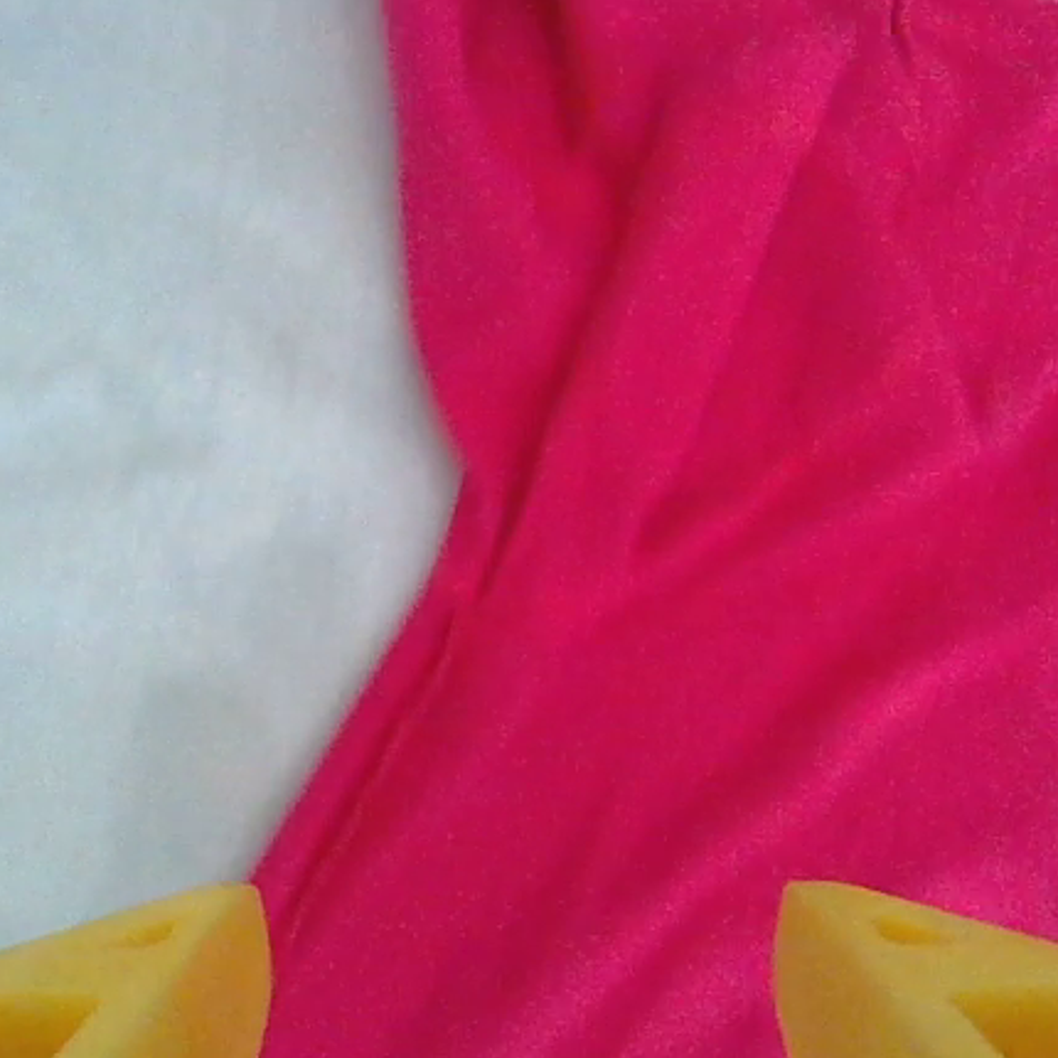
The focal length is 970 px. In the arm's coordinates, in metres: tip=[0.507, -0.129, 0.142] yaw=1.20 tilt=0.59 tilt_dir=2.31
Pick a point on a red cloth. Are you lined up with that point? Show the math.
Red cloth: at (862, 313)
Where the gripper would land: (361, 772)
Gap right in the image ≈ 0.117 m
Gap up in the image ≈ 0.105 m
Image right, in the arm's axes = (cos(yaw), sin(yaw)) = (cos(1.20), sin(1.20)) = (0.362, 0.932)
Image up, in the arm's axes = (-sin(yaw), cos(yaw)) = (-0.932, 0.362)
Move = gap right * image right + gap up * image up = 0.117 * (0.362, 0.932) + 0.105 * (-0.932, 0.362) = (-0.056, 0.147) m
Target = tip + move = (0.507, -0.129) + (-0.056, 0.147) = (0.451, 0.018) m
Distance to move = sqrt((-0.056)^2 + 0.147^2) = 0.157 m
Lined up (within 0.02 m)? 0.157 >= 0.02, so no
